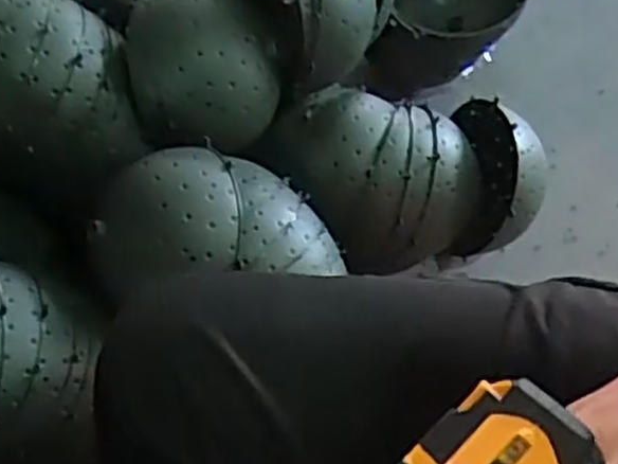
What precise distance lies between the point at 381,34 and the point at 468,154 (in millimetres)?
251

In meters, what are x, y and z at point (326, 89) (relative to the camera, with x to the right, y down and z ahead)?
(0.023, -0.186, 1.119)

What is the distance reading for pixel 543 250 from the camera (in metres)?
1.240

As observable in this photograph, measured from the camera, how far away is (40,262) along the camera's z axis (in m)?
1.070

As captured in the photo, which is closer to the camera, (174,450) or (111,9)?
(174,450)

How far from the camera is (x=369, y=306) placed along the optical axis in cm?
48.1

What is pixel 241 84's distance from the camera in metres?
1.003

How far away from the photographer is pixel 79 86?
958mm

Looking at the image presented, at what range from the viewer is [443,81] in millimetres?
1348

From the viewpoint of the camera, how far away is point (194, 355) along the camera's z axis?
0.467 meters

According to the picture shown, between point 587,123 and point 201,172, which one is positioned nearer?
point 201,172

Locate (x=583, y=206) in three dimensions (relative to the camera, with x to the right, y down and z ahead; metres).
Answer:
(0.418, -0.039, 1.276)

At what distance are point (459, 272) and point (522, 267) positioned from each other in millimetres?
91

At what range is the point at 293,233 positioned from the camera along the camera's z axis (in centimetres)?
92.5

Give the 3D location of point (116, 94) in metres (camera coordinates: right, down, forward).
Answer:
(-0.221, -0.157, 0.988)

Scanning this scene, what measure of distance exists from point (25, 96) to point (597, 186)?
2.740 ft

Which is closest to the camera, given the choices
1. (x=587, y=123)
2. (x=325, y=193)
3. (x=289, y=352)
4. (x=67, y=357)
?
(x=289, y=352)

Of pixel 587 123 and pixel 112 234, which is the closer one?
pixel 112 234

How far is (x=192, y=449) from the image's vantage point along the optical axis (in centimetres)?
48.5

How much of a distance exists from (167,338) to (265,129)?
60.4cm

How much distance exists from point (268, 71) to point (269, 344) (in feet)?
2.115

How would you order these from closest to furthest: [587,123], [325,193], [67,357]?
1. [67,357]
2. [325,193]
3. [587,123]

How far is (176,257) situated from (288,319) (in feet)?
1.303
